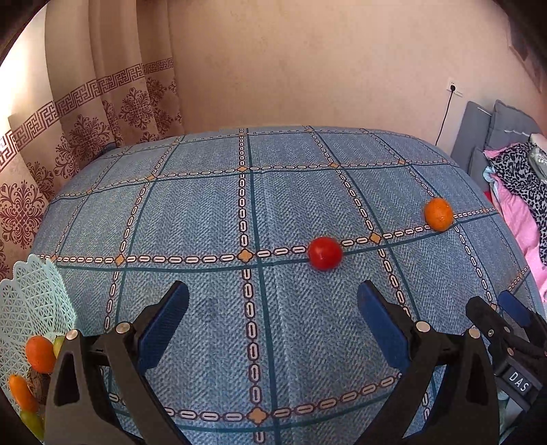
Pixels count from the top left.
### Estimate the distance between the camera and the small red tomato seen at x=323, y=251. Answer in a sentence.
The z-distance from the camera to the small red tomato seen at x=323, y=251 is 159mm.

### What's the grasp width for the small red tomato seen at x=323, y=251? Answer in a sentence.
From the image, the width of the small red tomato seen at x=323, y=251 is estimated at 27mm.

